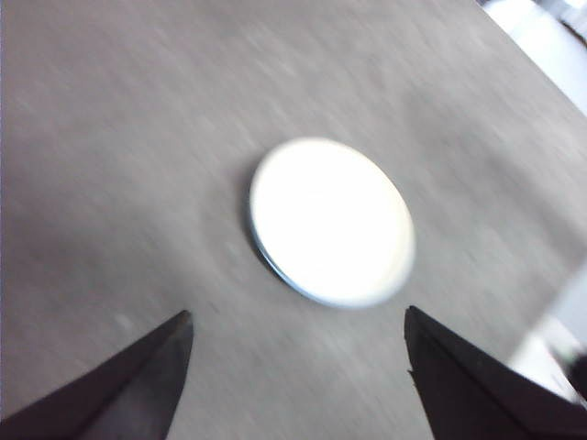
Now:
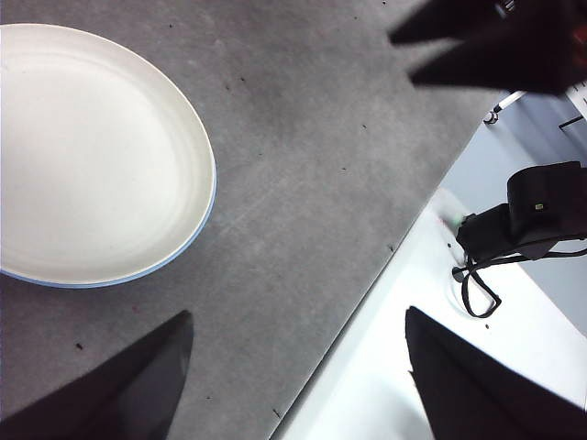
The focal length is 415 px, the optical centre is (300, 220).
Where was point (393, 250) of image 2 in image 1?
hidden
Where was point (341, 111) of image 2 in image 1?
[449, 245]
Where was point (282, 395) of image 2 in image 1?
out of view
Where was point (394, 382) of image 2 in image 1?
out of view
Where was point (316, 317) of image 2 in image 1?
out of view
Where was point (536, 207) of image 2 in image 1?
out of view
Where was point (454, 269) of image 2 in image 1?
hidden
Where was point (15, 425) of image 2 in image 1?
on the gripper
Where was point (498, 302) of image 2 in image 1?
out of view
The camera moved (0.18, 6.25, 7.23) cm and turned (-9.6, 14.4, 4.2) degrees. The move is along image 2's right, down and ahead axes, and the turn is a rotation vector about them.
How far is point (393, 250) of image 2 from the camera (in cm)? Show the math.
Same point in image 1: hidden, so can't triangulate
Estimated depth: about 47.3 cm
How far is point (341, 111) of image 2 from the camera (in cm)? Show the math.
Same point in image 1: (449, 245)
Lens distortion: small
Corrected for the turn = (449, 245) rotated by (9.6, -14.4, -4.2) degrees = (338, 169)
Disparity in y = 169 - 111 = 58 px
Pixels from centre = 169 - 220 = -51 px
Depth = (focal length * move down - pixels from centre * move ahead) / disparity = (415 * 6.25 - (-51) * 7.23) / 58 = (2593.75 - (-368.73)) / 58 = 2962.48 / 58 = 51.1 cm
